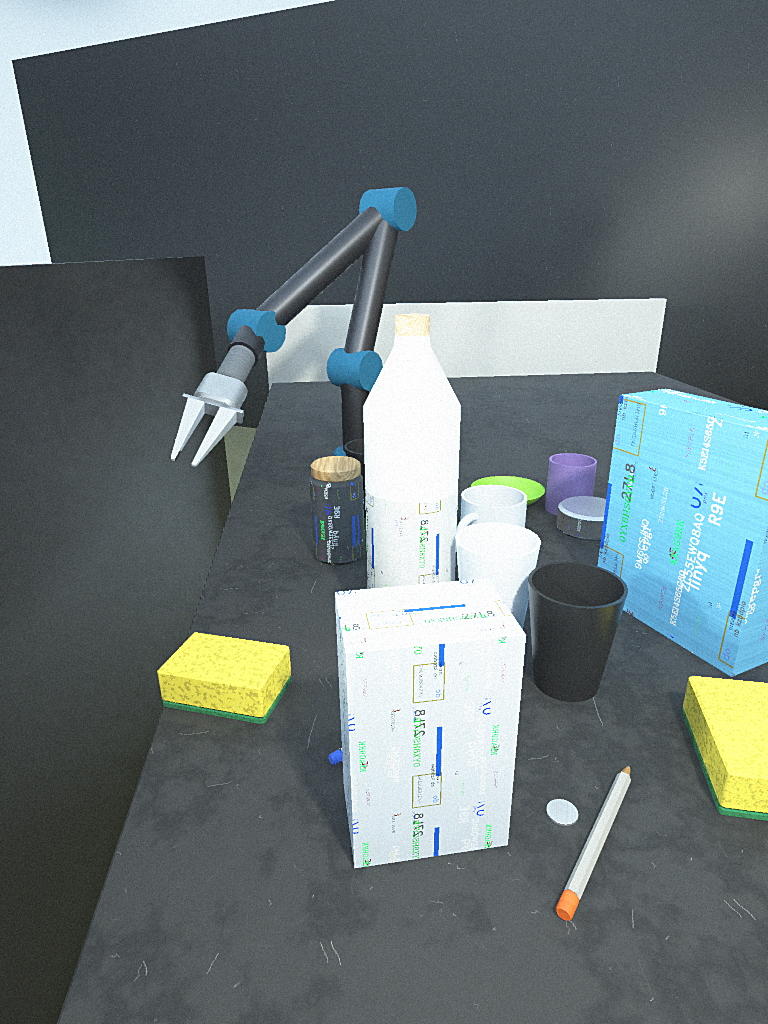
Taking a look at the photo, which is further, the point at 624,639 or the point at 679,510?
the point at 624,639

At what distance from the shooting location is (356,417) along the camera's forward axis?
42.68 inches

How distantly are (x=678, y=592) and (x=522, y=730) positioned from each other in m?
0.221

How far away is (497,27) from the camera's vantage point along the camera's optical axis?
3.234 m

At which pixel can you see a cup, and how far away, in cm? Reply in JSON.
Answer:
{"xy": [573, 629], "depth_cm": 51.2}

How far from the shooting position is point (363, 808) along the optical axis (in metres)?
0.386

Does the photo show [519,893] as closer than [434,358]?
Yes

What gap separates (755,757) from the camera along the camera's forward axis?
1.432ft

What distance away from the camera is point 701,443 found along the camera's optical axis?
56.3 cm

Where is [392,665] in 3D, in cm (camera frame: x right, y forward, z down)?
(0.5, 34.9, 8.4)

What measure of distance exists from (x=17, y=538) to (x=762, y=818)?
68.2 cm

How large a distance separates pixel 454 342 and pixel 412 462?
56.77 inches

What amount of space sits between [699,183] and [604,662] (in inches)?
133.42

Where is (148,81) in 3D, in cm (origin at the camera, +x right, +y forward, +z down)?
(-153.1, 413.5, -280.0)

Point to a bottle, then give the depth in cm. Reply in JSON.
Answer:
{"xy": [411, 464], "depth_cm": 55.2}

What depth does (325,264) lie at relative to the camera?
3.365 ft

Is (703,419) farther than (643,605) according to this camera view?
No

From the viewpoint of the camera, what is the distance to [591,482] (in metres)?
0.913

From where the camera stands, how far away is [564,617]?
51.0 cm
